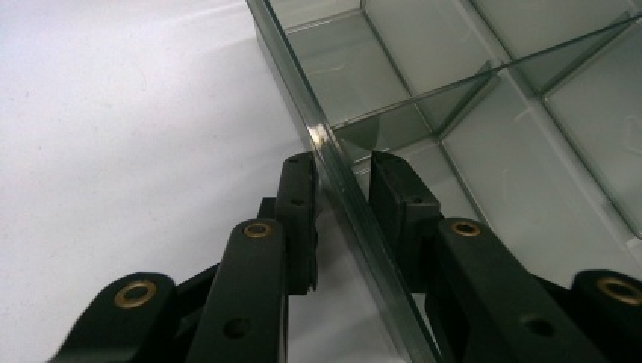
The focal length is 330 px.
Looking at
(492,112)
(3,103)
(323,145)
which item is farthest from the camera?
(3,103)

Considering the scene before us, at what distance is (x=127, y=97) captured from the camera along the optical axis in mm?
120

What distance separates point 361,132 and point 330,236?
0.04 metres

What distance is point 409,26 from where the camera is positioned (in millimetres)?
117

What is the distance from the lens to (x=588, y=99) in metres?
0.11

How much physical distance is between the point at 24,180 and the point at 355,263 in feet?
0.37

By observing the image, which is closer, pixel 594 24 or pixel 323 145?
pixel 323 145

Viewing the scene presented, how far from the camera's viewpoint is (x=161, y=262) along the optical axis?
0.340 ft

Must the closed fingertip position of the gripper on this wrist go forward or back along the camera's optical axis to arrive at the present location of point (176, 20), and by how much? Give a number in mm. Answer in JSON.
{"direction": "forward", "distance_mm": 20}

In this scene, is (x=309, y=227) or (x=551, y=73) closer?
(x=309, y=227)

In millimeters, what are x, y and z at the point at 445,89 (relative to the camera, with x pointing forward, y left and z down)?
(82, -31, -23)

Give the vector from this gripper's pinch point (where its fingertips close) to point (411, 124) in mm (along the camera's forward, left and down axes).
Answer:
(-21, -15, -18)

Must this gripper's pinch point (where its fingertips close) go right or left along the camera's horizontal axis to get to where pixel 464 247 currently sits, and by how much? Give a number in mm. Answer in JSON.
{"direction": "right", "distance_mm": 17}

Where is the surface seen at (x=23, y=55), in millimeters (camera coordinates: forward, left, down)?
(122, 111, -47)

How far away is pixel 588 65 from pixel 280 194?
0.368 feet

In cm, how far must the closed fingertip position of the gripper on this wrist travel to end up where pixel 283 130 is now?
3.3

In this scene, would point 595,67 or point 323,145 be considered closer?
point 323,145

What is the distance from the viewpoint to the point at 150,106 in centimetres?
12.0

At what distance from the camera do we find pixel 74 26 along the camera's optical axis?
0.13m

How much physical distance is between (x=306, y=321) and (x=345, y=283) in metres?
0.02

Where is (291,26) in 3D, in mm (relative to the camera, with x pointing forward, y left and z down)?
(134, 12, -63)

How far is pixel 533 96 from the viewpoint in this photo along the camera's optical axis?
0.13m

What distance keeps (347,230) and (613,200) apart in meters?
0.10

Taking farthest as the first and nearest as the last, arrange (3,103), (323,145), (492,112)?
(3,103), (492,112), (323,145)

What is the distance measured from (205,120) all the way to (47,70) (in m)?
0.06

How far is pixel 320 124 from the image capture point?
71mm

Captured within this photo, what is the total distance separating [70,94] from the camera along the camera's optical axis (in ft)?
0.39
